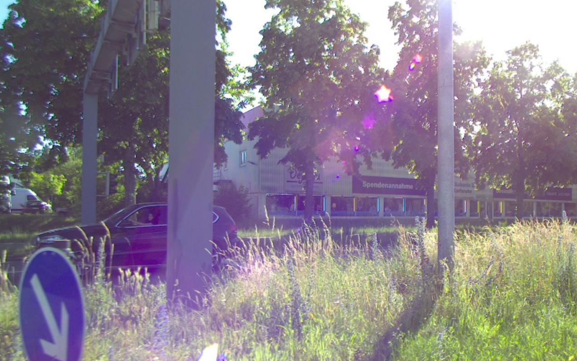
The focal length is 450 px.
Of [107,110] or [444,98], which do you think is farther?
[107,110]

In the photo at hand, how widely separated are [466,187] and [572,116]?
12.1 meters

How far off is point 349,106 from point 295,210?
1336 centimetres

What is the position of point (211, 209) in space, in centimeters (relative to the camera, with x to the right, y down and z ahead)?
(-91, 33, 536)

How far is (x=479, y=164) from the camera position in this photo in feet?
124

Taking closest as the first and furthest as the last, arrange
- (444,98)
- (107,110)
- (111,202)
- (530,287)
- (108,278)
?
(530,287) → (444,98) → (108,278) → (107,110) → (111,202)

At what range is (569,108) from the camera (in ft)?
126

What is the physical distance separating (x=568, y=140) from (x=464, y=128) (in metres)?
8.42

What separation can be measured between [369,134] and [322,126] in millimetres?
3088

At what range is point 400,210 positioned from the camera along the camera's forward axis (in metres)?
41.1

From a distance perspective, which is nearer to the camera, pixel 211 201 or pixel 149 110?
pixel 211 201

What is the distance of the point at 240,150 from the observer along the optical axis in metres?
38.2

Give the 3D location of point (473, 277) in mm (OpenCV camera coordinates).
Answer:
(2335, 1170, 5485)

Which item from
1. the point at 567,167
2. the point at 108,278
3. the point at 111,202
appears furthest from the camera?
the point at 567,167

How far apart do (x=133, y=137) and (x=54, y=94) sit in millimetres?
3536

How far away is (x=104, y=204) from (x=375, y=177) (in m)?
22.2

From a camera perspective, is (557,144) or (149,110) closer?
(149,110)

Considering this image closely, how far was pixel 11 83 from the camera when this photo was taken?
20.0m

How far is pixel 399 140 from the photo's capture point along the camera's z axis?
115 ft

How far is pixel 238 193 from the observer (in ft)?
105

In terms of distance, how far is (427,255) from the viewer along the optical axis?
6.55 meters

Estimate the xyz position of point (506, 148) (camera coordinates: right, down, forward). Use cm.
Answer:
(1752, -246, 3527)

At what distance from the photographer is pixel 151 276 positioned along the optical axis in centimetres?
997
